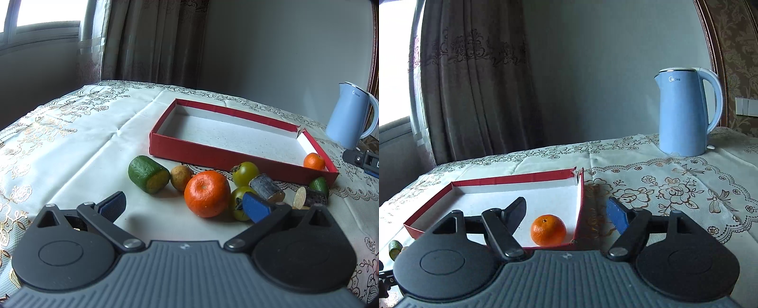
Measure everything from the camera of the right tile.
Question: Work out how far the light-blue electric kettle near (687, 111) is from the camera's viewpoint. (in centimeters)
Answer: 35 centimeters or so.

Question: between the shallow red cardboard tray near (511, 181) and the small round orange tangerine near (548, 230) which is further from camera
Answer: I'd go with the shallow red cardboard tray.

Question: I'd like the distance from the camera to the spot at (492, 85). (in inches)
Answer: 36 inches, roughly.

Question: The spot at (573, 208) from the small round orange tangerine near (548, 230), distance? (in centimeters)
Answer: Roughly 9 centimeters in a straight line.

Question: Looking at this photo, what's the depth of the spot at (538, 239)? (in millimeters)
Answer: Somewhere near 186 millimeters.

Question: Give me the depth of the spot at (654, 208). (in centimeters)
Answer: Close to 23 centimeters.

